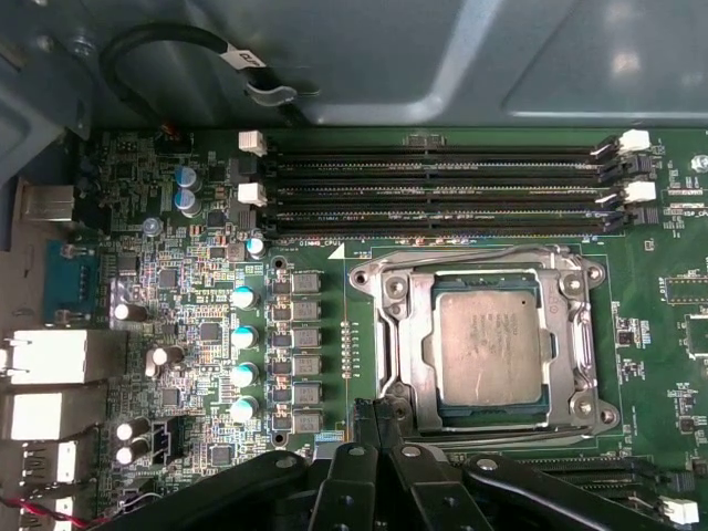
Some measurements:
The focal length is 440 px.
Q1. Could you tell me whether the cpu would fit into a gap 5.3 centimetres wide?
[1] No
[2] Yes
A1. [2]

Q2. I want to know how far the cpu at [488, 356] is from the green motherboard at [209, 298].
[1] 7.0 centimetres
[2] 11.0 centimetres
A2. [2]

